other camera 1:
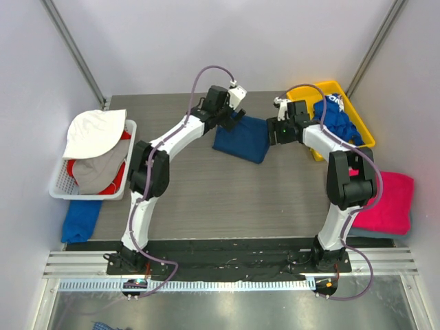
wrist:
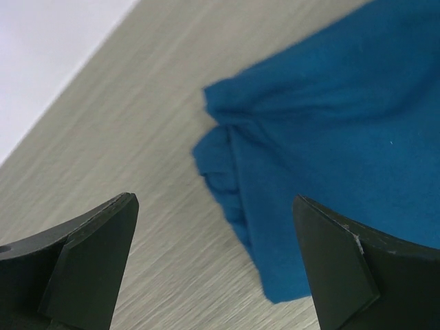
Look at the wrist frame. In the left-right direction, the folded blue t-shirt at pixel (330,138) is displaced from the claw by 8.9 cm to the right.
